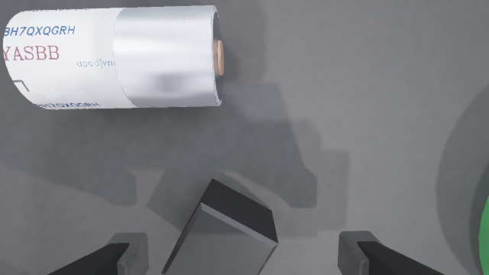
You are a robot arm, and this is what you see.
pixel (429, 95) forward distance from tips along the gripper's axis	2.5 cm
tool tip to the block at (224, 236)	1.0 cm
lateral move to align with the battery at (117, 57)	left: 3.6 cm
pixel (429, 95) left-right relation to gripper	right
tip-to-pixel (483, 205) offset	right: 10.5 cm, up: 0.6 cm, forward: 2.4 cm
offset from gripper axis to pixel (21, 2)	left: 8.9 cm, up: 9.0 cm
fingertips to pixel (21, 2) along approach axis	2.8 cm
